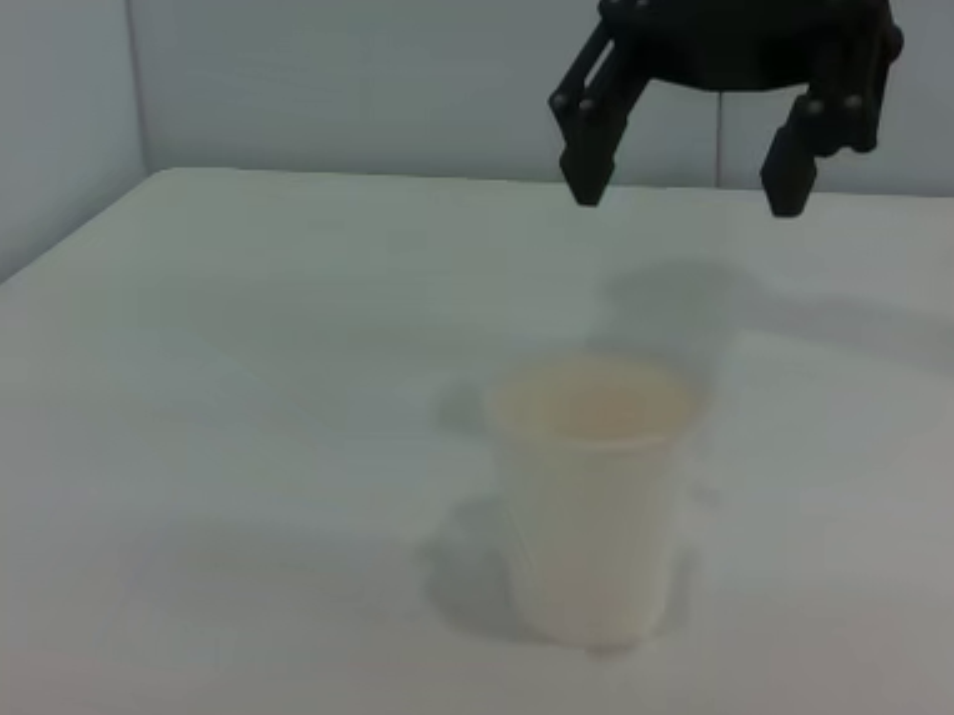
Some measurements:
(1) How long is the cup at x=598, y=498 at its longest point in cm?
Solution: 9.7
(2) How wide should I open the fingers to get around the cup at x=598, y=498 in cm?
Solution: 6.1
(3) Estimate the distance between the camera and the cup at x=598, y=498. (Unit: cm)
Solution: 47.6
